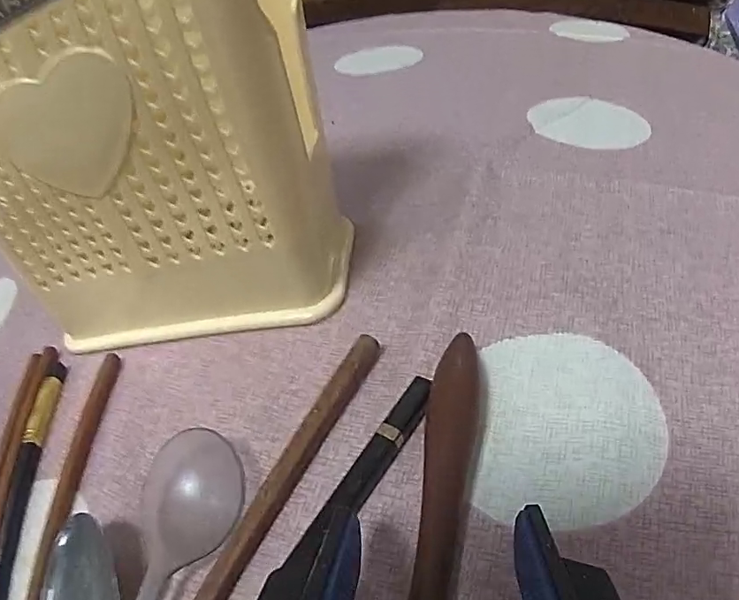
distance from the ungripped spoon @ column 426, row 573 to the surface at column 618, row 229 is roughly 15.7 cm
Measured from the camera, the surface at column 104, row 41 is 12.4 cm away.
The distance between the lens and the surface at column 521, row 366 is 16.6 cm.
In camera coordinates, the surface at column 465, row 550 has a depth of 12.6 cm.
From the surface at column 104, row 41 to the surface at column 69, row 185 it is 5.3 cm.
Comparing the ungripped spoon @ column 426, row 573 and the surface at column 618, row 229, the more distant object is the surface at column 618, row 229.
